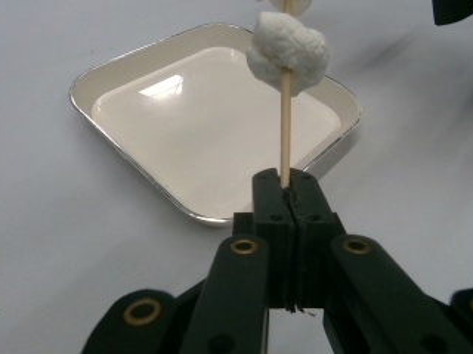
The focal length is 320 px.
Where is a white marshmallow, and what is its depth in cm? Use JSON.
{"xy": [288, 46], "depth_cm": 10.0}
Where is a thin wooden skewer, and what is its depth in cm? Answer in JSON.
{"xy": [286, 74], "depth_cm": 11.2}
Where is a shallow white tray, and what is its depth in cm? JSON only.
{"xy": [175, 101], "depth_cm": 22.5}
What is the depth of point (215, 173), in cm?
19.1
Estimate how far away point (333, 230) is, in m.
0.078
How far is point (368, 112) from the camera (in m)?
0.246
